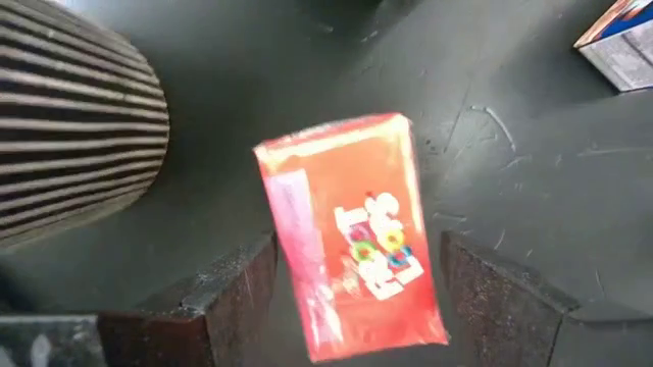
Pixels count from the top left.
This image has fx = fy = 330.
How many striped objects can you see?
There is one striped object.
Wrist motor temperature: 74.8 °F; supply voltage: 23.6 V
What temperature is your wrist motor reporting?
74.8 °F
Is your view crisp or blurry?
It's somewhat blurry, with soft edges and little fine detail.
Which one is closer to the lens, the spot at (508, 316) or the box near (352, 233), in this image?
The spot at (508, 316)
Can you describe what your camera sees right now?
A red package with colorful printing lies on a dark, scuffed surface between the gripper's fingers. A rounded object with dark and light stripes is at the upper left, and part of another box-like item shows at the upper right.
